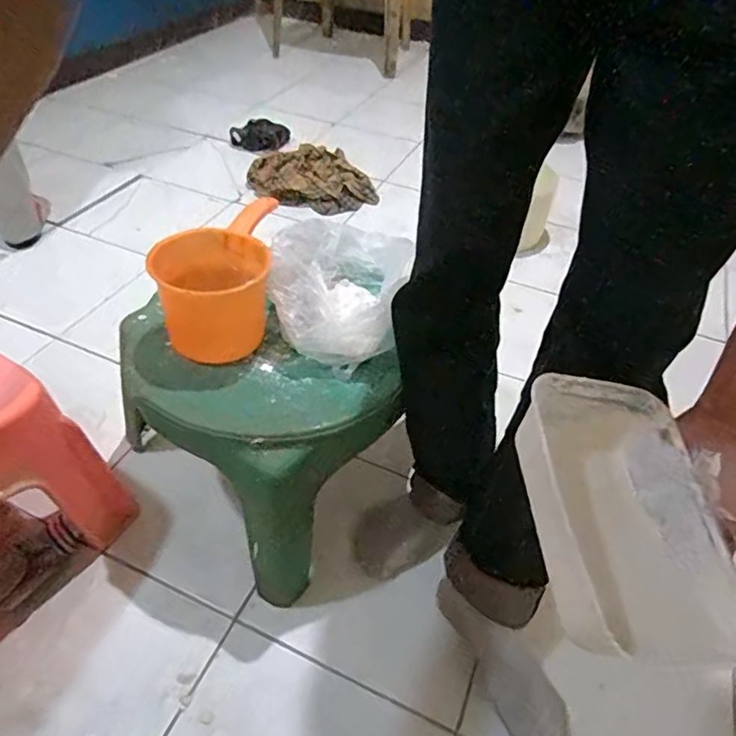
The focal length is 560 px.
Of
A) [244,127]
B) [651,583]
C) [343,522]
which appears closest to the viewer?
[651,583]

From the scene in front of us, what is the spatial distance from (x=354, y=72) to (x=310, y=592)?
77.56 inches

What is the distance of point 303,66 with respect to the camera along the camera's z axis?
2.24 meters

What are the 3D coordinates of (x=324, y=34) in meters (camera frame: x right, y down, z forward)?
(-0.174, -1.324, 2.242)

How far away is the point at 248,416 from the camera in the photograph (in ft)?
2.05

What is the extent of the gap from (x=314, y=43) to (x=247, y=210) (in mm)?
1910

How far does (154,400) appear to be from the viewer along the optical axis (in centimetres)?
62.1

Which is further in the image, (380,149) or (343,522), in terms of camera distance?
(380,149)

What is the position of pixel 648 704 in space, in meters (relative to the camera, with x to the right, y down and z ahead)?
(0.331, 0.397, 0.664)

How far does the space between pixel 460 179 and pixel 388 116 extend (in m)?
1.66

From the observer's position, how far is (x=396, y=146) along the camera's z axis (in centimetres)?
205.1

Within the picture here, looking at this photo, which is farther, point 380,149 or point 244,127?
point 380,149

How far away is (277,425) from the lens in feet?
2.03

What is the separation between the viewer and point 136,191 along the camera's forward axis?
1439 mm

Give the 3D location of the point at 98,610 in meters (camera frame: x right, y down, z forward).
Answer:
(-0.339, 0.305, 0.710)

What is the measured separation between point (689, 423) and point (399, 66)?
2.07m

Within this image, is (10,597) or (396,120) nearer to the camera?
(10,597)

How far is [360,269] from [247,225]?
16.2cm

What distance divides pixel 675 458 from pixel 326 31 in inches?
92.55

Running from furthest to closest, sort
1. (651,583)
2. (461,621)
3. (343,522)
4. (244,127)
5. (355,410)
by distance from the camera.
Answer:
(244,127), (343,522), (461,621), (355,410), (651,583)

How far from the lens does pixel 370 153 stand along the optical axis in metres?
2.05

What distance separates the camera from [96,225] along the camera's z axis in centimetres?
132.4

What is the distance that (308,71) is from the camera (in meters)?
2.22
